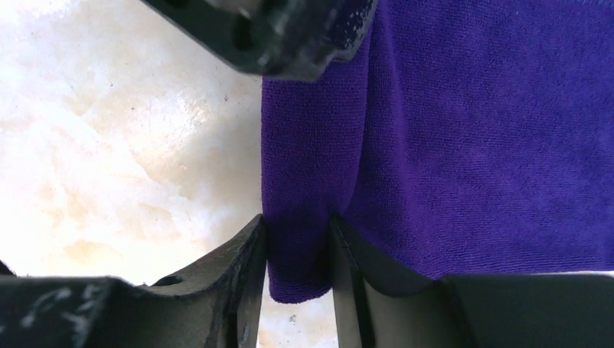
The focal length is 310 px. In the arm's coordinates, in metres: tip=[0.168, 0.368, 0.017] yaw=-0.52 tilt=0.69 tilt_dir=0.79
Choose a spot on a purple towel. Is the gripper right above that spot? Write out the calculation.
Purple towel: at (478, 145)
Spot straight below the gripper: (298, 219)
Offset right in the picture: about 0.084 m
Offset up in the picture: about 0.034 m
Picture right, in the arm's axes = (cos(yaw), sin(yaw)) = (cos(-0.52), sin(-0.52)) = (0.868, -0.497)
Picture up, in the arm's axes = (-sin(yaw), cos(yaw)) = (0.497, 0.868)
Move = offset right * picture right + offset up * picture up = 0.084 * (0.868, -0.497) + 0.034 * (0.497, 0.868) = (0.090, -0.012) m
Goal = tip + move = (0.168, 0.368) + (0.090, -0.012) = (0.258, 0.356) m
Distance to move = sqrt(0.090^2 + (-0.012)^2) = 0.091 m
Lined up (within 0.02 m)? 0.091 >= 0.02, so no
